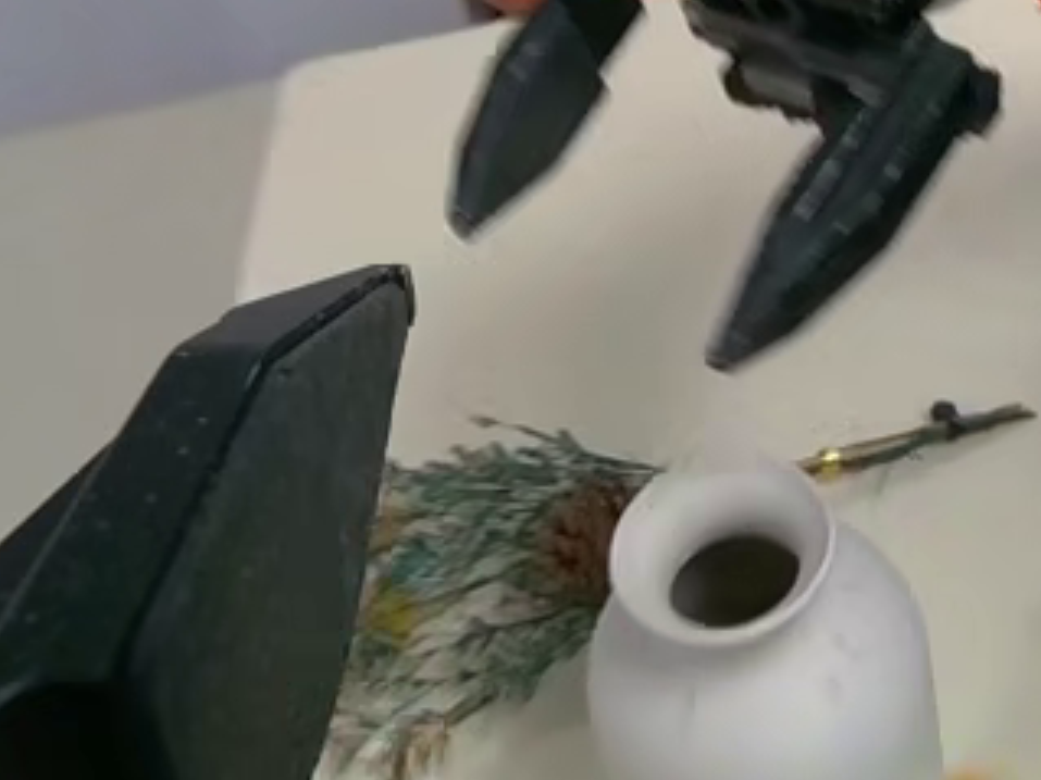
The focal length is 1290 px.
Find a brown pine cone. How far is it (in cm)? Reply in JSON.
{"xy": [585, 520], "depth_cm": 39.6}
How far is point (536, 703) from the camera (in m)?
0.386
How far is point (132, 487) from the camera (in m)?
0.066
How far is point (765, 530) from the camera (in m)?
0.269
